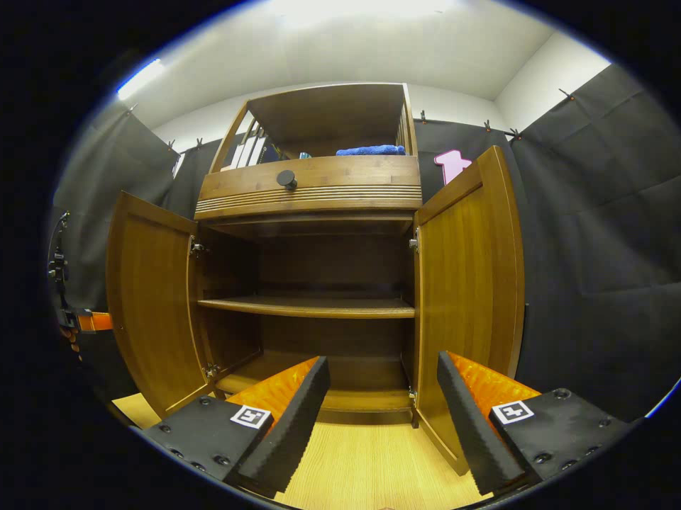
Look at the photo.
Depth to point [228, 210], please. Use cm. roughly 49.8 cm
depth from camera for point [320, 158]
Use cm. roughly 50.2 cm
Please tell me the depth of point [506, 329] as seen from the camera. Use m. roughly 0.156 m
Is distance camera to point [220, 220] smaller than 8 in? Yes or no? no
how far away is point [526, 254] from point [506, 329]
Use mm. roughly 974 mm
